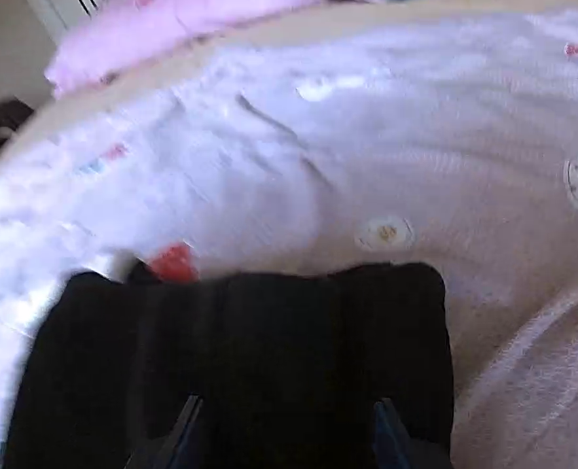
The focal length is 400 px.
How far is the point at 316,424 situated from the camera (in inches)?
5.23

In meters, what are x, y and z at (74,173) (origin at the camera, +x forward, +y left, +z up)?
(0.468, 0.276, 0.090)

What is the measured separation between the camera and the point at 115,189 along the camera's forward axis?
396mm

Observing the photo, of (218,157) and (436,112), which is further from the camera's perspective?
(218,157)

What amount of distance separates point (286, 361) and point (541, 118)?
0.870ft

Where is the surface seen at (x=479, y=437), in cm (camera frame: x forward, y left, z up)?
(13.4, -7.9, -7.9)

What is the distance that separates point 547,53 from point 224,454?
0.45 m

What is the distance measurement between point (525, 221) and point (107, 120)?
0.55 metres

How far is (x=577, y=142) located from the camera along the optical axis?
0.23 meters

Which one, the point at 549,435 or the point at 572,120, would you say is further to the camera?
the point at 572,120

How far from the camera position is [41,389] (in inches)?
6.85

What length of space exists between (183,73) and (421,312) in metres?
0.69

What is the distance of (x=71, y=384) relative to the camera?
0.568ft

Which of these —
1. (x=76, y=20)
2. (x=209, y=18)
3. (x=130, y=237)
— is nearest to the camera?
(x=130, y=237)

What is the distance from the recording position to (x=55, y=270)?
1.103ft

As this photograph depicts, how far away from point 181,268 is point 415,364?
0.18 m

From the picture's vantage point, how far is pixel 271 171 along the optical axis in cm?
32.0

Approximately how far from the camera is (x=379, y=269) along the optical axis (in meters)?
0.17

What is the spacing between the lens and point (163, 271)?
0.903 feet

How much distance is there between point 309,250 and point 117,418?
146mm

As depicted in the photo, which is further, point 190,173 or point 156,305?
point 190,173

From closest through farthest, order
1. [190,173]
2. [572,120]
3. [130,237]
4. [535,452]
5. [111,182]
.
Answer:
[535,452], [572,120], [130,237], [190,173], [111,182]

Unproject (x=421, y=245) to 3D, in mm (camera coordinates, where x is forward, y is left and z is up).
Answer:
(217, -74, -5)
